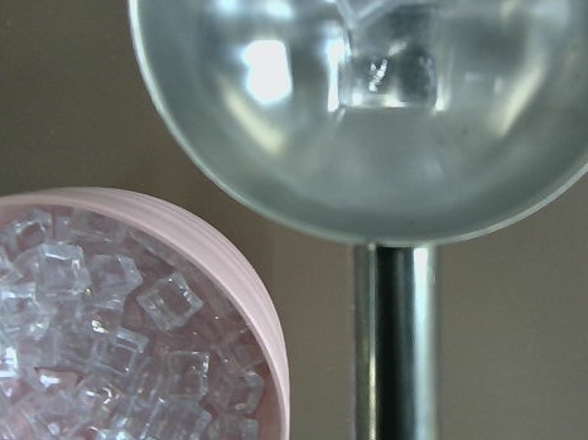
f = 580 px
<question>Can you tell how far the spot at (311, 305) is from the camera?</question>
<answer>349 mm</answer>
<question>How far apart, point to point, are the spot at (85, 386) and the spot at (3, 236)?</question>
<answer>89 mm</answer>
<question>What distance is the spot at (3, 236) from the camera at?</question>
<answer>296 mm</answer>
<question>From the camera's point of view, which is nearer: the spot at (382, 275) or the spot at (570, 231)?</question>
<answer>The spot at (382, 275)</answer>
